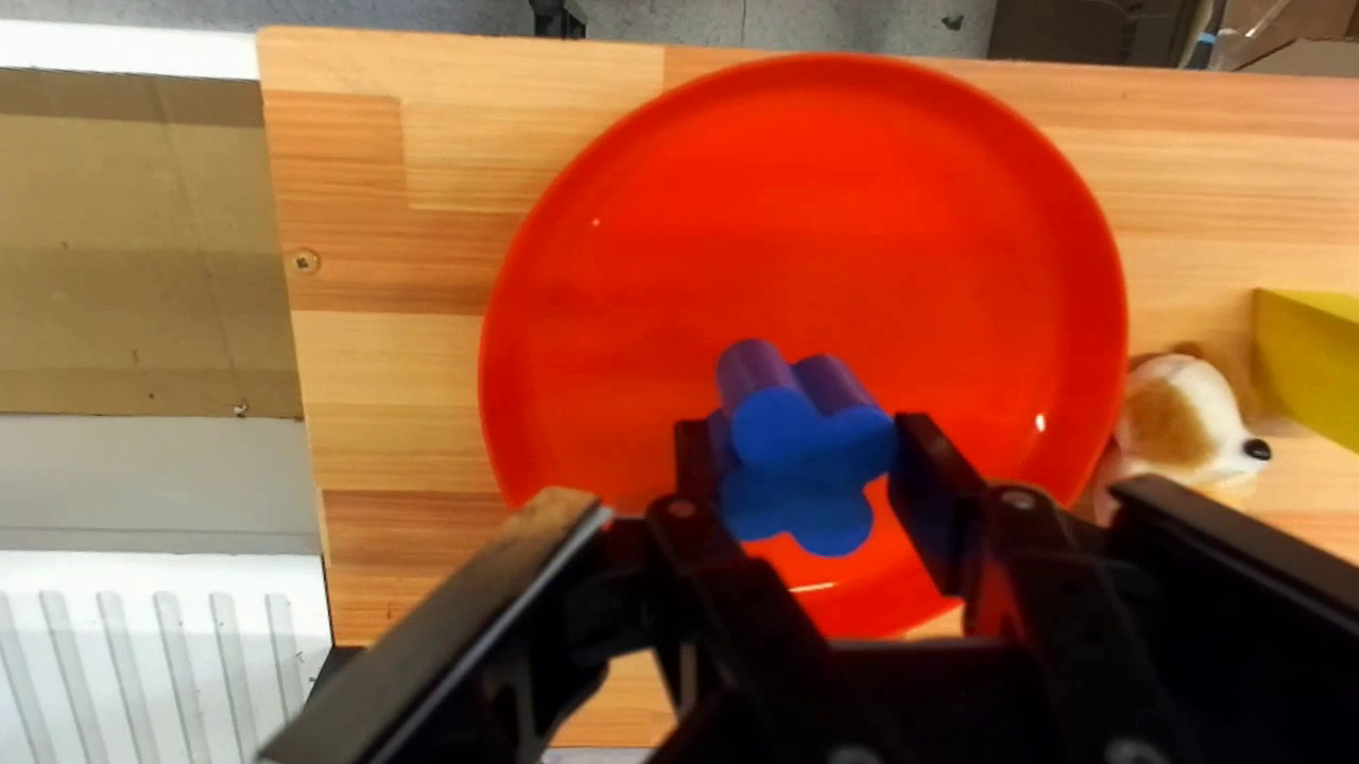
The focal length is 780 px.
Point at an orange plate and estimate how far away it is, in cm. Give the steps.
Position in the image: (823, 208)
Edges: (495, 287), (1120, 275)
Apparent span = sqrt((1120 - 495)^2 + (287 - 275)^2) = 625 px
Real span ≈ 18.2 cm
Distance = focal length * real span / apparent span = 780 * 18.2 / 625 = 22.7 cm
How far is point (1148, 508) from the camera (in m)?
0.122
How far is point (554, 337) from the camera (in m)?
0.242
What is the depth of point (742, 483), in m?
0.170
